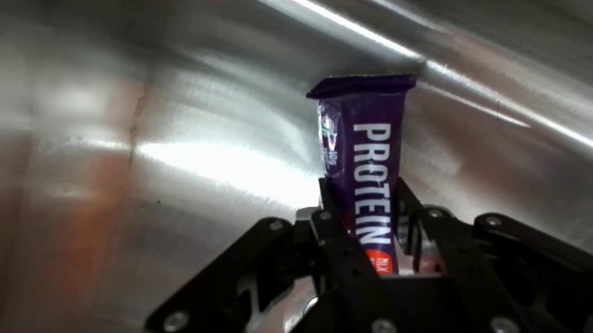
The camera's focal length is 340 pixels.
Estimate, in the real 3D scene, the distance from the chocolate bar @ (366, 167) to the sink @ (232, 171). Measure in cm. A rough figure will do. That's roughly 8 cm.
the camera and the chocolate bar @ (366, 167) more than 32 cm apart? No.
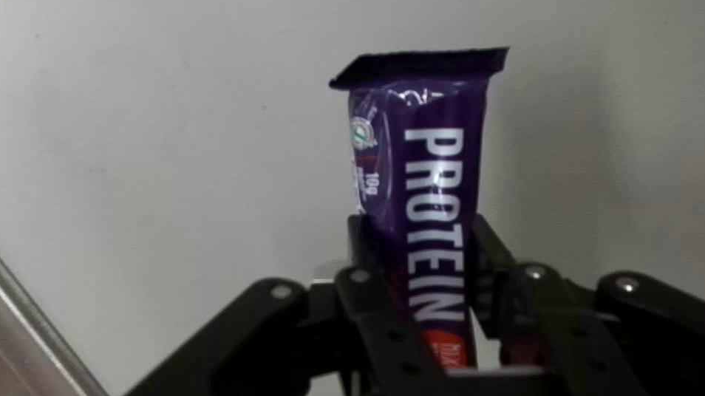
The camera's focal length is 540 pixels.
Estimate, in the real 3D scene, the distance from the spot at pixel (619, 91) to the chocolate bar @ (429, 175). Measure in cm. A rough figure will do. That's roughly 13 cm.
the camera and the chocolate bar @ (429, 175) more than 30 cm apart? No.
